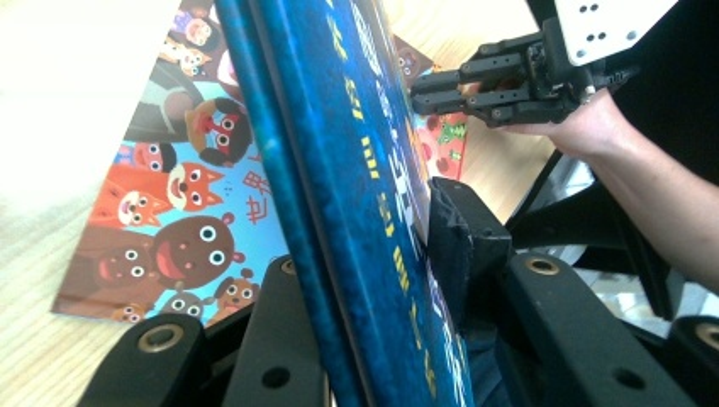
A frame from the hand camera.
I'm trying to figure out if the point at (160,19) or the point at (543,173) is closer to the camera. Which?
The point at (160,19)

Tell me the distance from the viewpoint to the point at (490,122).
~30.2 centimeters

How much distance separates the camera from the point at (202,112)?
~23.0 centimeters

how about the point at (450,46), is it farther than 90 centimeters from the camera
No

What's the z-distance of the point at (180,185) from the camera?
~22.0 centimeters

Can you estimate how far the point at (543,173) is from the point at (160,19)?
~43.2 centimeters

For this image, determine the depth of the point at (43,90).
~20.5 centimeters

